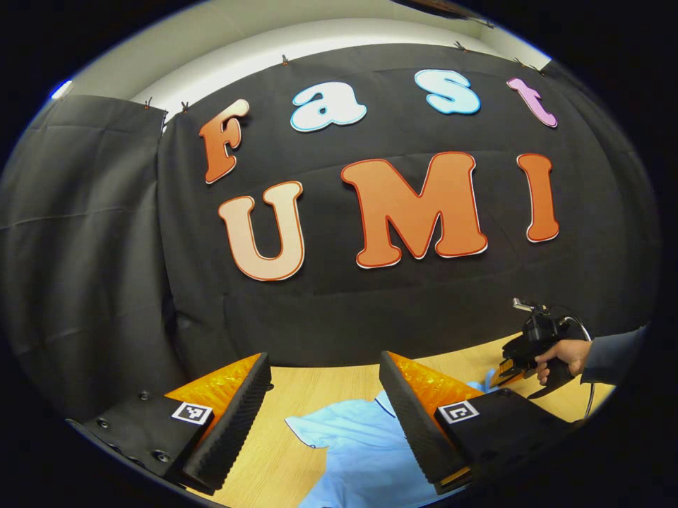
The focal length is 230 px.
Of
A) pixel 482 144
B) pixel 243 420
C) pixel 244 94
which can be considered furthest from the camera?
pixel 244 94

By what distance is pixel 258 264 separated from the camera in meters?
0.70

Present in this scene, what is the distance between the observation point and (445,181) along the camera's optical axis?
54.4 cm

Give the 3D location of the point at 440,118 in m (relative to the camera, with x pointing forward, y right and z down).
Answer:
(0.508, 0.308, -0.455)

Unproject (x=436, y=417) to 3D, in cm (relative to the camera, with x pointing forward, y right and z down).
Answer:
(6.5, 4.3, 7.8)

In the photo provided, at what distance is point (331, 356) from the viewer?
27.79 inches

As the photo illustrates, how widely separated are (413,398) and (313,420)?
0.54m

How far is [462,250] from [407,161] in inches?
12.64

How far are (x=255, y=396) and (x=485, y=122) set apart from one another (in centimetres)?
84.9

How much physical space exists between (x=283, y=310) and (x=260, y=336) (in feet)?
0.56

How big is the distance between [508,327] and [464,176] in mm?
590

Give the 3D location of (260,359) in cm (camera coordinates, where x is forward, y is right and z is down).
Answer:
(13.0, -5.2, 8.1)

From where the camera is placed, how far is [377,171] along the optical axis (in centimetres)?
57.7

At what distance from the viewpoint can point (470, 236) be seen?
55.8 centimetres

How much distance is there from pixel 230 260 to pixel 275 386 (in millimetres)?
517

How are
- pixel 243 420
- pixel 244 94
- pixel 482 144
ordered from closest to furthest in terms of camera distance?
pixel 243 420
pixel 482 144
pixel 244 94

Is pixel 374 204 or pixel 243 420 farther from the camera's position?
pixel 374 204

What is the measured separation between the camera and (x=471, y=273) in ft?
1.89

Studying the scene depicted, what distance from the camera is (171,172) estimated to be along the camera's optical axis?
28.63 inches

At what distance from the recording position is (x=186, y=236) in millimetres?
733

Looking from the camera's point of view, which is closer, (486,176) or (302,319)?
(486,176)

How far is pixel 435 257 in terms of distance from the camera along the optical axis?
1.948 feet

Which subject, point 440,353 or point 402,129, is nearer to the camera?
point 402,129
